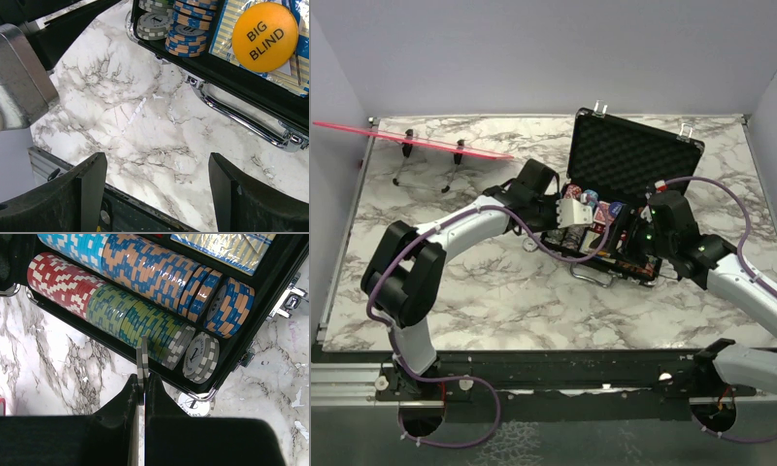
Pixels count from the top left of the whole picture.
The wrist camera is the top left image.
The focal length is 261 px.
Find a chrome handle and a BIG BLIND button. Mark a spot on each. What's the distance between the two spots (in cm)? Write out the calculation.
Chrome handle: at (248, 120), depth ≈ 24.7 cm
BIG BLIND button: at (264, 36), depth ≈ 18.6 cm
Difference across the image ≈ 6.0 cm
Depth difference = 24.7 − 18.6 = 6.1 cm
Straight-line distance = √(difference across the image² + depth difference²) = √(6.0² + 6.1²) = 8.6 cm
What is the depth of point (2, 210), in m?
0.069
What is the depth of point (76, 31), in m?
0.199
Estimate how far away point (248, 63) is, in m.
0.199
